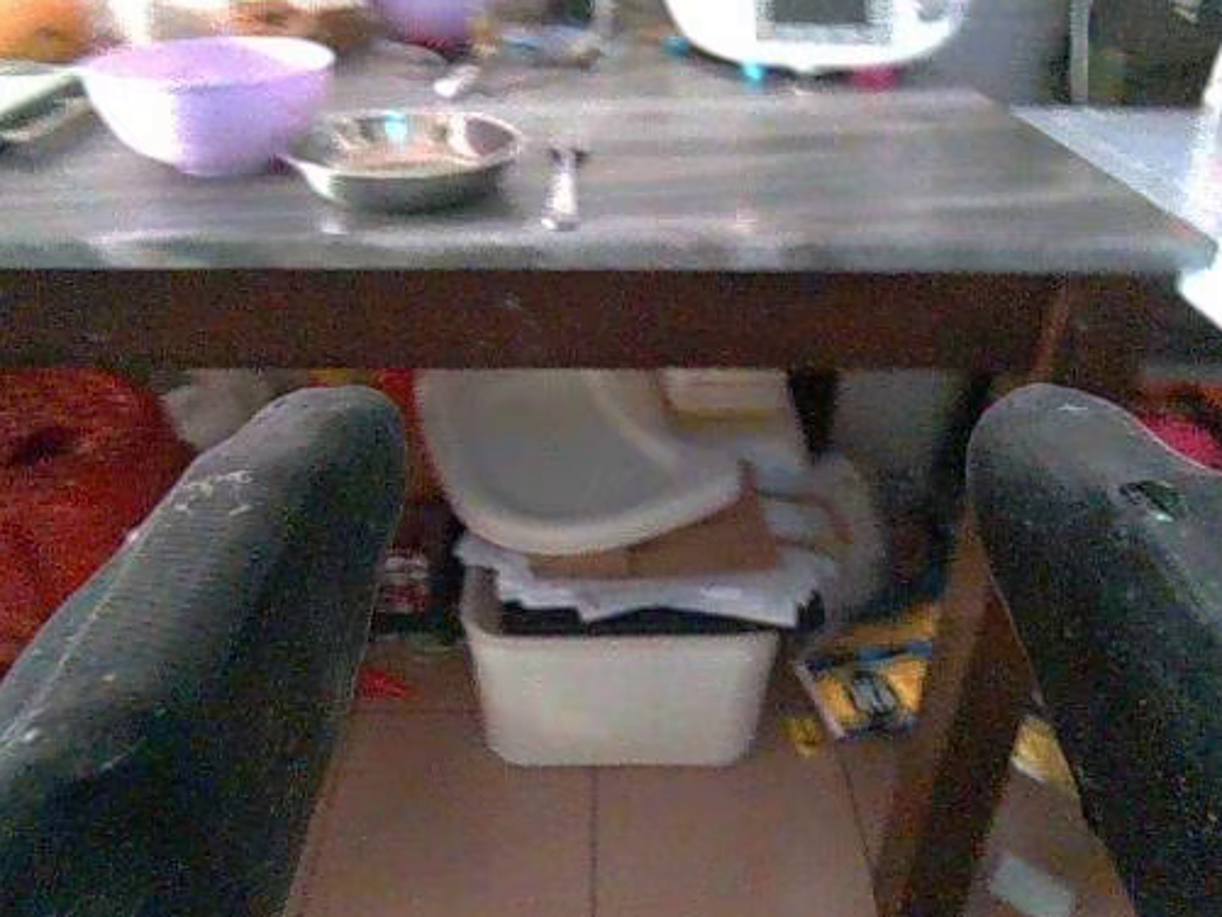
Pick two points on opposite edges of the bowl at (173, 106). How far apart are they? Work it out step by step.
Actual size ~ 12.4 cm
Edges: (93, 106), (318, 106)
Size in pixels = 318 - 93 = 225 px
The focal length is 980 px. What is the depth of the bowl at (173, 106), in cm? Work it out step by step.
Distance from the camera = focal length * actual size / size in pixels = 980 * 12.4 / 225 = 54.0 cm
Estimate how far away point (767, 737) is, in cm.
109.5
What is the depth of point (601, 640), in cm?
94.6
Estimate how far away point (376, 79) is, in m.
0.823
